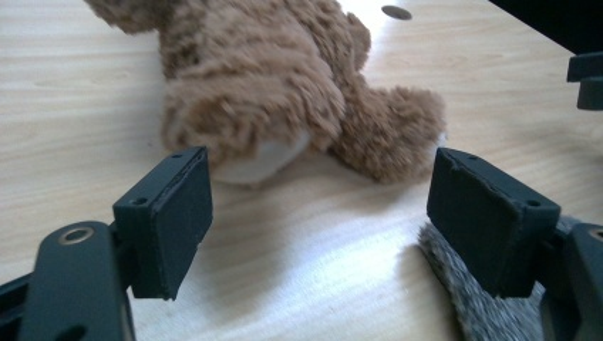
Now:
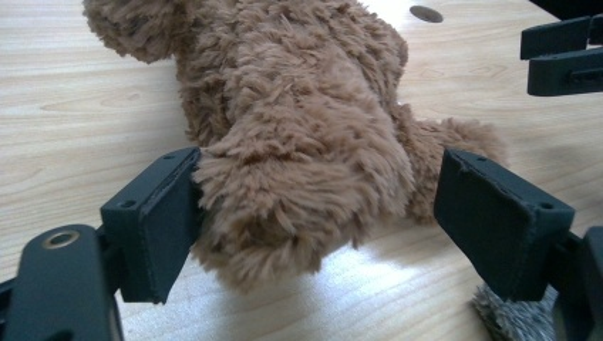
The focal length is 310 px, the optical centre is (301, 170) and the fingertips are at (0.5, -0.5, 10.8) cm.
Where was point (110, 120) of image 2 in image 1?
[99, 95]
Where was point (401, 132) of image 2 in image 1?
[352, 95]
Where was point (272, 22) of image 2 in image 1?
out of view
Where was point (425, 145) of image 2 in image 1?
[373, 105]
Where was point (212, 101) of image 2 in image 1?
[187, 62]
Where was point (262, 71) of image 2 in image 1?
[224, 28]
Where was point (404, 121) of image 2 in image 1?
[356, 87]
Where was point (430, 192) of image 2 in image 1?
[378, 146]
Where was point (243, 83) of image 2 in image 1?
[210, 38]
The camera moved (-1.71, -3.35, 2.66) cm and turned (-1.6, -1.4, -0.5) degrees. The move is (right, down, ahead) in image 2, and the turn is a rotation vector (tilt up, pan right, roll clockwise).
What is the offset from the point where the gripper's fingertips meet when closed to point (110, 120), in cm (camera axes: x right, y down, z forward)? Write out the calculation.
Same point in image 1: (99, 95)
Lens distortion: small
Without the rotation = (99, 95) rotated by (1.6, 1.4, 0.5) degrees = (109, 85)
Disparity in y = 85 − 120 = -35 px
Pixels from centre = 85 − 170 = -85 px
Depth = (focal length × move down − pixels from centre × move ahead) ÷ disparity = (310 × (-3.35) − (-85) × 2.66) ÷ (-35) = (-1038.5 − (-226.1)) ÷ (-35) = -812.4 ÷ (-35) = 23.2 cm
Right of the camera ≈ -14.4 cm
Down from the camera ≈ -3.9 cm
Offset = (right, down, depth) − fingertips = (-14.4, -3.9, 23.2) − (0.5, -0.5, 10.8) = (-14.9, -3.4, 12.4) cm
Would closing now pinch that exact spot? no
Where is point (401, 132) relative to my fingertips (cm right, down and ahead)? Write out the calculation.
Same point in image 1: (352, 95)
Lens distortion: small
Without the rotation = (352, 95) rotated by (1.6, 1.4, 0.5) degrees = (361, 86)
Disparity in y = 86 − 132 = -46 px
Pixels from centre = 86 − 170 = -84 px
Depth = (focal length × move down − pixels from centre × move ahead) ÷ disparity = (310 × (-3.35) − (-84) × 2.66) ÷ (-46) = (-1038.5 − (-223.44)) ÷ (-46) = -815.06 ÷ (-46) = 17.7 cm
Right of the camera = (x − centre x) × depth ÷ focal length = (401 − 301) × 17.7 ÷ 310 = 5.7 cm
Down from the camera = (y − centre y) × depth ÷ focal length = (132 − 170) × 17.7 ÷ 310 = -2.2 cm
Offset = (right, down, depth) − fingertips = (5.7, -2.2, 17.7) − (0.5, -0.5, 10.8) = (5.2, -1.7, 6.9) cm
Would closing now pinch that exact spot? no
